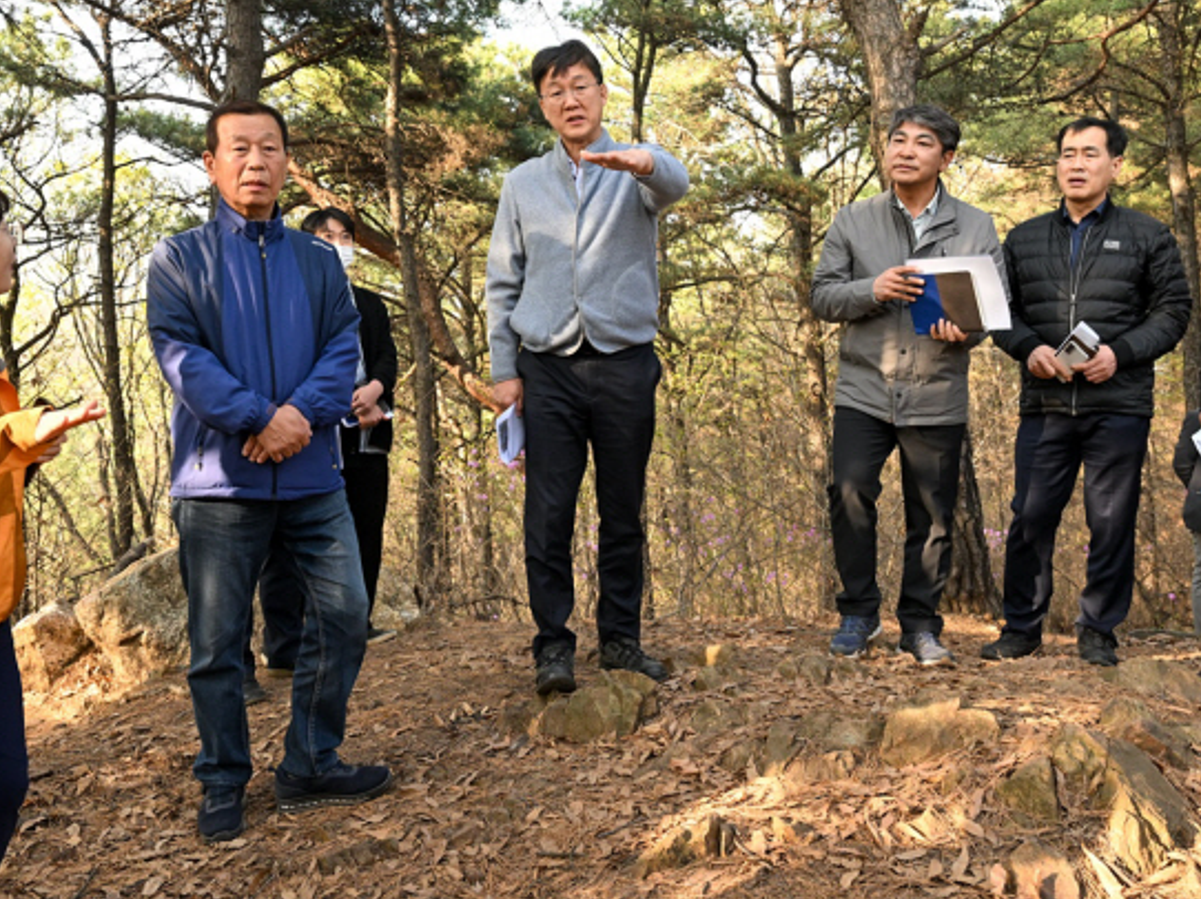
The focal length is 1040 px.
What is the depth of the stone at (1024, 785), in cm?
299.8
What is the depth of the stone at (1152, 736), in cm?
331.1
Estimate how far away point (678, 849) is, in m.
2.924
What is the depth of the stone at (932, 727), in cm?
336.7
